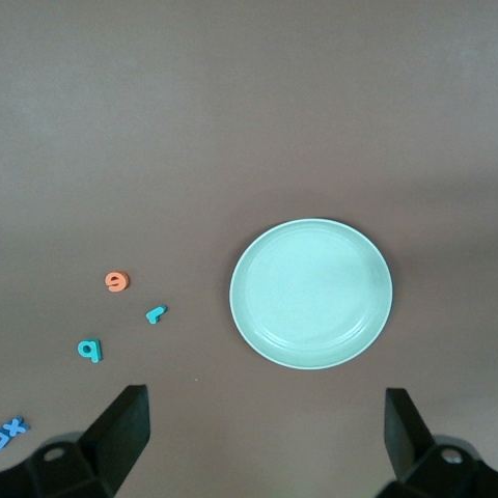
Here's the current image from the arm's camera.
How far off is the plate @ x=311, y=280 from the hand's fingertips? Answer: 34.4 centimetres
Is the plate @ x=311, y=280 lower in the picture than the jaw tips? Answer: no
